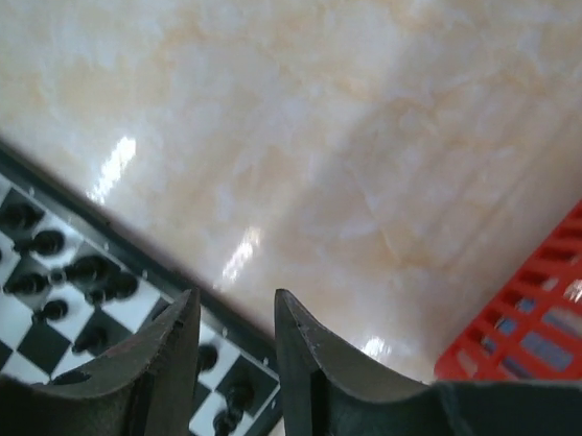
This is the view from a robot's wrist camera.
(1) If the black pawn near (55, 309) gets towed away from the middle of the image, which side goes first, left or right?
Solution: left
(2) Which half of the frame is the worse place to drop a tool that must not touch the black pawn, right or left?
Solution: left
